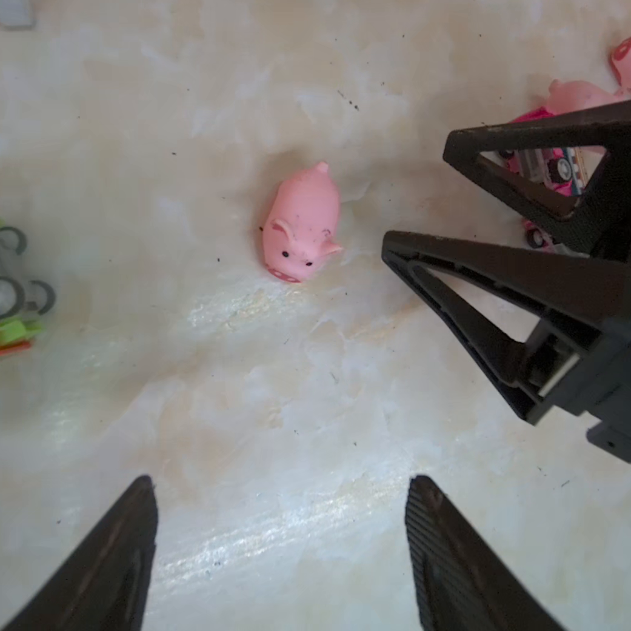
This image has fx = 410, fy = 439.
With the gripper camera view in mind, would the pig near 301,225 be wider than 5.5 cm?
no

Getting the pig near 301,225 to the pink truck near 548,170 means moving it which way on screen, right or left?
right

